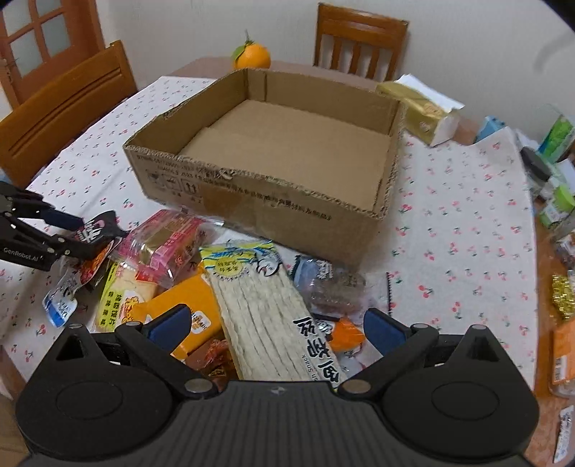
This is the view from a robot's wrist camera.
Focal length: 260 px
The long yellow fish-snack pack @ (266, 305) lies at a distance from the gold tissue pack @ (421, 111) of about 37 cm.
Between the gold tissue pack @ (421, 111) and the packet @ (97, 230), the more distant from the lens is the gold tissue pack.
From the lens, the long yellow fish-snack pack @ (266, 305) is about 19 cm away.
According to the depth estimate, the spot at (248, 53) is 44 cm from the camera.
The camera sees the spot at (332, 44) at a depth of 91 cm.
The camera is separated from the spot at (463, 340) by 7 cm.
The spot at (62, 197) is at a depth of 30 cm.
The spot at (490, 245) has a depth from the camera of 26 cm.
